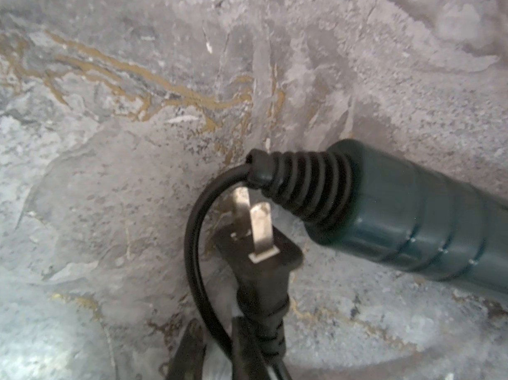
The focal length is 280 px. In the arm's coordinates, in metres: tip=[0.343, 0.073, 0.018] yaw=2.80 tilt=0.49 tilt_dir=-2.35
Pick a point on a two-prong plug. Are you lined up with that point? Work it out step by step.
Two-prong plug: at (262, 258)
Spot straight below the gripper: (218, 327)
Gap right in the image ≈ 0.012 m
Gap up in the image ≈ 0.026 m
Image right, in the arm's axes = (cos(yaw), sin(yaw)) = (cos(2.80), sin(2.80)) = (-0.942, 0.335)
Image up, in the arm's axes = (-sin(yaw), cos(yaw)) = (-0.335, -0.942)
Move = gap right × image right + gap up × image up = 0.012 × (-0.942, 0.335) + 0.026 × (-0.335, -0.942) = (-0.020, -0.020) m
New position = tip + move = (0.343, 0.073) + (-0.020, -0.020) = (0.323, 0.053) m
Distance to move = √((-0.020)² + (-0.020)²) = 0.028 m
Lined up (within 0.02 m)? 0.028 ≥ 0.02, so no
